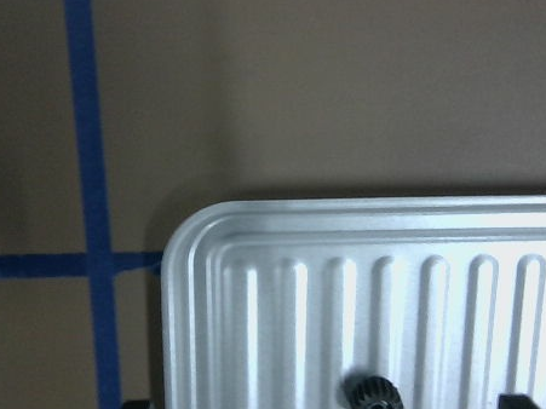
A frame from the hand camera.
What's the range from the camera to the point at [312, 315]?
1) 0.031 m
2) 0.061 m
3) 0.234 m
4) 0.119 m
3
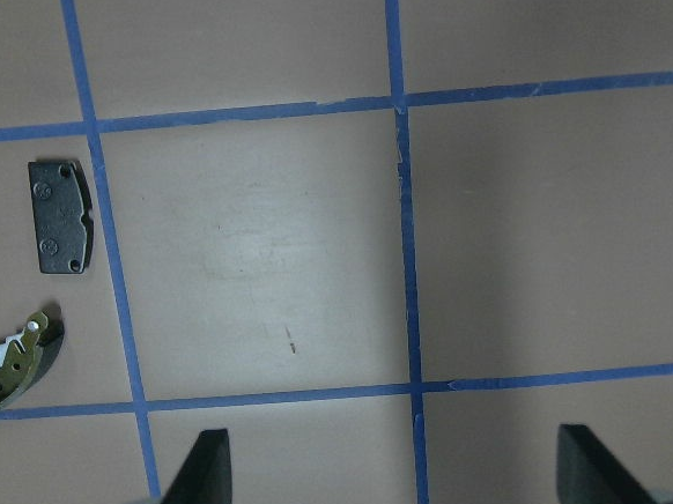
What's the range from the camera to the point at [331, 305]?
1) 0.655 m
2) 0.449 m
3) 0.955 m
2
